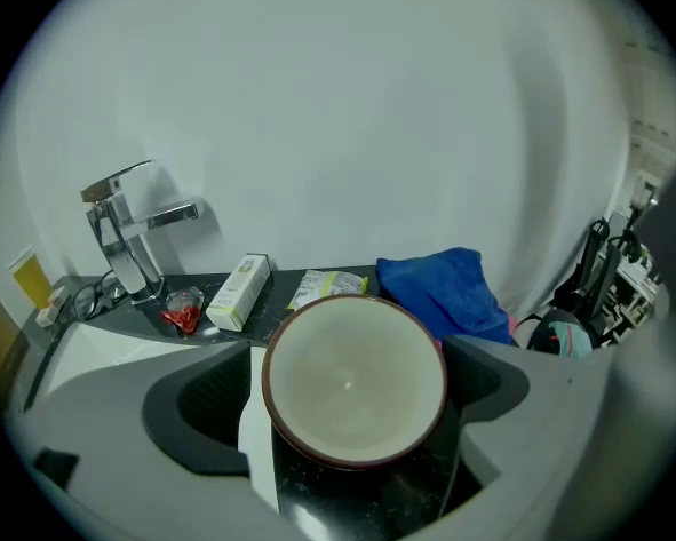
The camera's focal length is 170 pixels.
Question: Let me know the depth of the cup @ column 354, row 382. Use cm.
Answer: Its depth is about 8.8 cm.

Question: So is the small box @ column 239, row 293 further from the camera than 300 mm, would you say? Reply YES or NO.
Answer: NO

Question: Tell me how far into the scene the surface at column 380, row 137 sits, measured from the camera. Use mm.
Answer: Roughly 170 mm from the viewpoint.

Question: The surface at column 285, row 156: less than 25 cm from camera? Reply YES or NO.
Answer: YES

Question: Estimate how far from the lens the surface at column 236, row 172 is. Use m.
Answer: About 0.167 m.

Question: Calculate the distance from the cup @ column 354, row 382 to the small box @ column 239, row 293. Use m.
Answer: They're about 0.140 m apart.

